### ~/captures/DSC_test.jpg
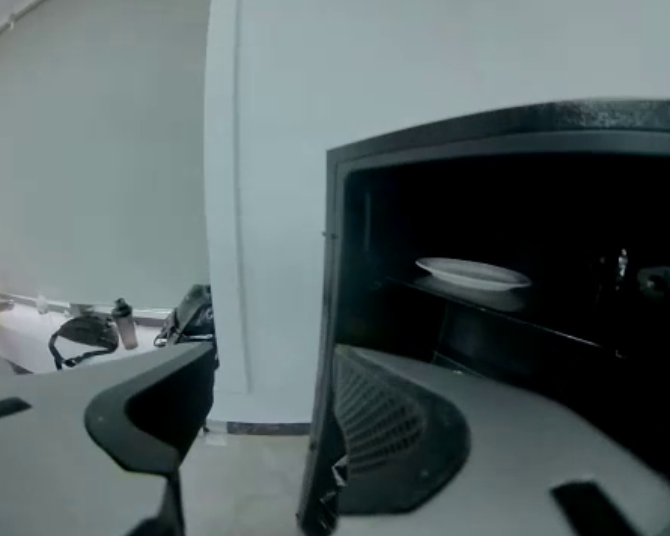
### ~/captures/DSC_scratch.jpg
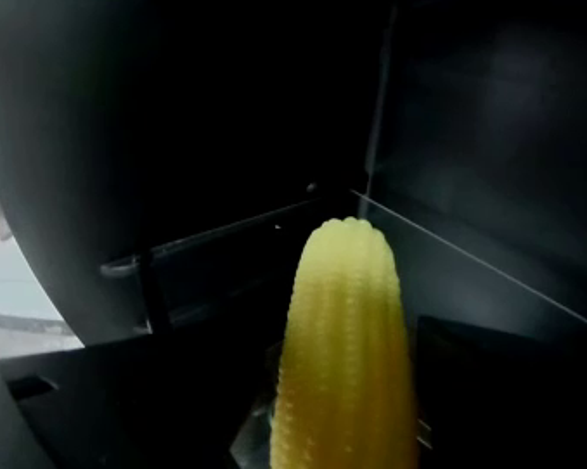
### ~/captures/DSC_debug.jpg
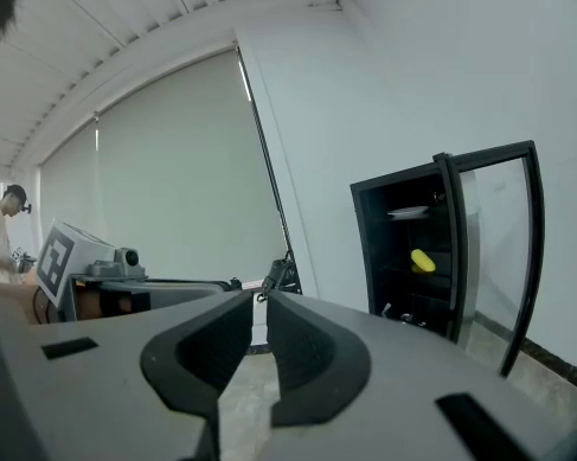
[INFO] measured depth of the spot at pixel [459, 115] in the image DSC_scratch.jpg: 17 cm
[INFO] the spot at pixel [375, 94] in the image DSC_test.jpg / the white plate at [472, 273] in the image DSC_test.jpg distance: 59 cm
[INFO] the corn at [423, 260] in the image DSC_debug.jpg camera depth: 64 cm
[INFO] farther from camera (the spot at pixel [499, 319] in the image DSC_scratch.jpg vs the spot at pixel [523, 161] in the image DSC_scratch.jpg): the spot at pixel [499, 319] in the image DSC_scratch.jpg
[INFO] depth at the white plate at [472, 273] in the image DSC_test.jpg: 33 cm
